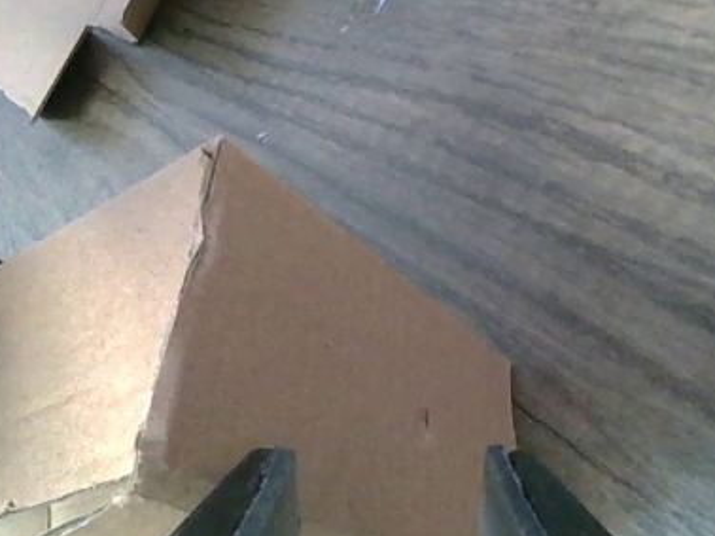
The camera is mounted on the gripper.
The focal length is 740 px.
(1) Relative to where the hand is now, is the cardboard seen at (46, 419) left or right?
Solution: left
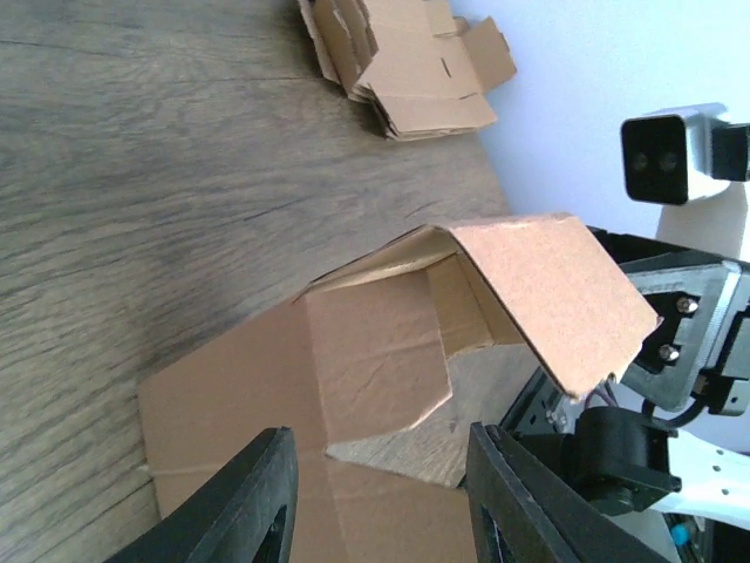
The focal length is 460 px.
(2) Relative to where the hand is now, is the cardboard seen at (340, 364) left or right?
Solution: left
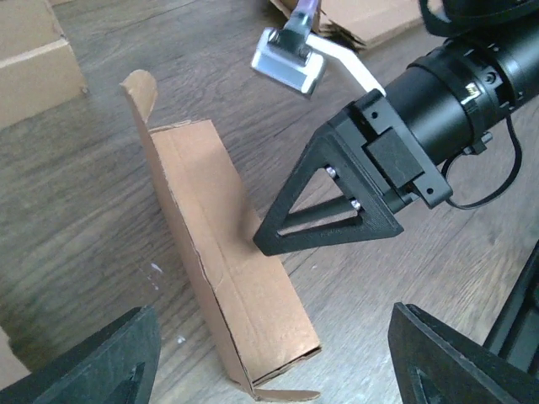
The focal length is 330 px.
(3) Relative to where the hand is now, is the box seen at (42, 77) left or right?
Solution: left
